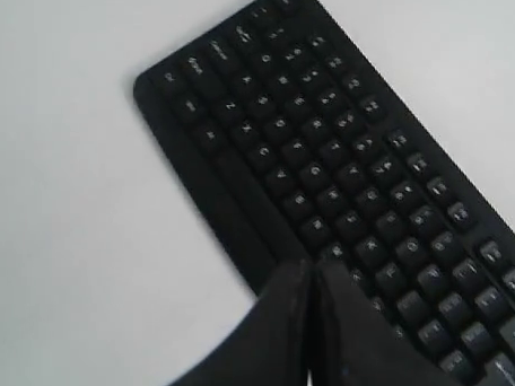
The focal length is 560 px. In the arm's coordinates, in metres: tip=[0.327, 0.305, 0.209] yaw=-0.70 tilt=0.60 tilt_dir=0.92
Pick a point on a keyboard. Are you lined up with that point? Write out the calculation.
Keyboard: at (373, 195)
Where the gripper would land if it went straight down: (310, 317)
Error right in the image ≈ 0.037 m
Error up in the image ≈ 0.071 m
Image right, in the arm's axes = (cos(yaw), sin(yaw)) = (cos(-0.70), sin(-0.70)) = (0.765, -0.644)
Image up, in the arm's axes = (-sin(yaw), cos(yaw)) = (0.644, 0.765)
Move = error right × image right + error up × image up = 0.037 × (0.765, -0.644) + 0.071 × (0.644, 0.765) = (0.074, 0.030) m
New position = tip + move = (0.327, 0.305) + (0.074, 0.030) = (0.401, 0.335) m
Length of the move = √(0.074² + 0.030²) = 0.080 m
Lined up (within 0.02 m)? 0.080 ≥ 0.02, so no
